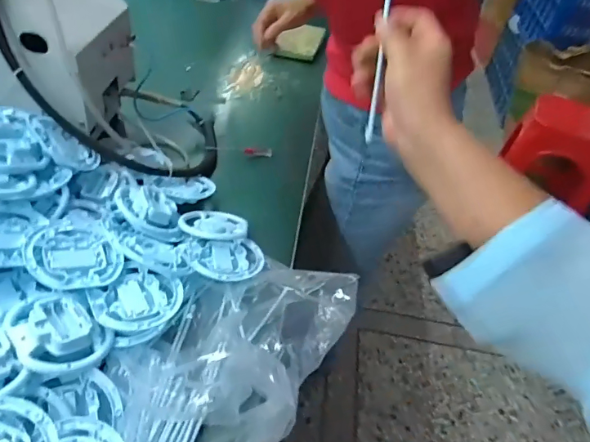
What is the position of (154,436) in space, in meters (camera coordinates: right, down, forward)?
(-0.135, 0.206, 0.435)

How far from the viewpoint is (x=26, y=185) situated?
0.542m

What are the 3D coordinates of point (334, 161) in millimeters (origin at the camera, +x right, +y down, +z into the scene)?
(74, -115, 880)

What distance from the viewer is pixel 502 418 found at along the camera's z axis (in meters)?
1.409

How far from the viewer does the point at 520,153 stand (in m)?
2.004

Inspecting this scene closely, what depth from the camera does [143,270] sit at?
54.0cm

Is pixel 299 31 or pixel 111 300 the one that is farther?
pixel 299 31

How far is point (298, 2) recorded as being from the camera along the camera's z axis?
81.8 cm

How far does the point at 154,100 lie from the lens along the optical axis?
2.653 feet

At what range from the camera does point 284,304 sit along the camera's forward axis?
57.6 centimetres

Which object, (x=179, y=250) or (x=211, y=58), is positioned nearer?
(x=179, y=250)

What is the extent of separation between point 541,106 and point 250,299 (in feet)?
5.249

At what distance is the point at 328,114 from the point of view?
2.857 ft

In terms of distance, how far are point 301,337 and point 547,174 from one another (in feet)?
5.702

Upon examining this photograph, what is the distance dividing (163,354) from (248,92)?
0.719 metres

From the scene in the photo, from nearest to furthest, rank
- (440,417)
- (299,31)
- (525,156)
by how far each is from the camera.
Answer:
(299,31) → (440,417) → (525,156)

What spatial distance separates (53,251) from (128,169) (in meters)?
0.225

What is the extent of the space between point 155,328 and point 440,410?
117.2cm

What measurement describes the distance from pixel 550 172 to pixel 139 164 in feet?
5.814

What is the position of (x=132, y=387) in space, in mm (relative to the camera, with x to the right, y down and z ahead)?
(-165, 169, 459)

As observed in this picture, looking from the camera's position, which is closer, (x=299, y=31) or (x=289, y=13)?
(x=289, y=13)

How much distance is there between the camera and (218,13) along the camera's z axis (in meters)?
1.465

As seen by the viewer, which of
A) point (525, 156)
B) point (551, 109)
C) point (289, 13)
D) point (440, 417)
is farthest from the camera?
point (525, 156)
